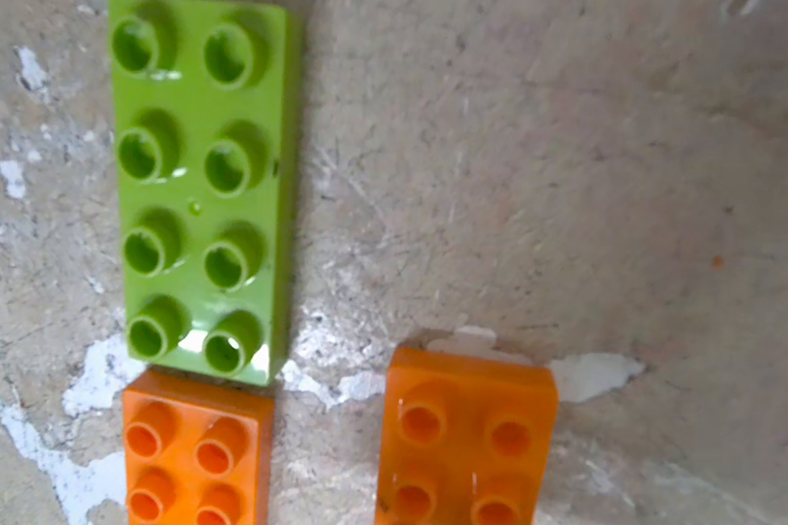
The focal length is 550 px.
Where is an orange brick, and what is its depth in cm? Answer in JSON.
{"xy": [470, 413], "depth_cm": 9.9}
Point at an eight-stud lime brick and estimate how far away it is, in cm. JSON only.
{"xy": [207, 60], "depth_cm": 8.7}
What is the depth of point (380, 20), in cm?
9.3
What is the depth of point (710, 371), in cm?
10.1
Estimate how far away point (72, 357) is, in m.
0.131
